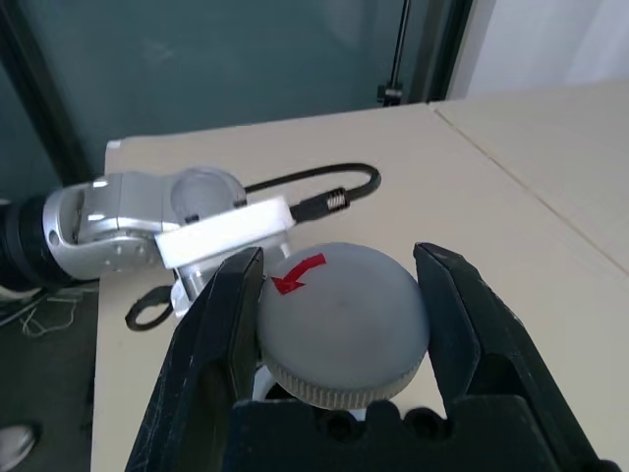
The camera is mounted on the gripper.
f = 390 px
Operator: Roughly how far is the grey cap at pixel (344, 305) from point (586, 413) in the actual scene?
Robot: Approximately 32.8 cm.
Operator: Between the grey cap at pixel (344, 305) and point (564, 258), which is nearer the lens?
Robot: The nearer one is the grey cap at pixel (344, 305).
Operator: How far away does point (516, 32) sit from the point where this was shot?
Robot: Roughly 136.4 cm.
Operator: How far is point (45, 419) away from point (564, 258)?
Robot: 120.7 cm or so.
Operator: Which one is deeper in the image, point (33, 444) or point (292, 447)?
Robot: It's point (33, 444).
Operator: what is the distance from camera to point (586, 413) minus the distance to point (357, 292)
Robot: Approximately 20.4 cm.
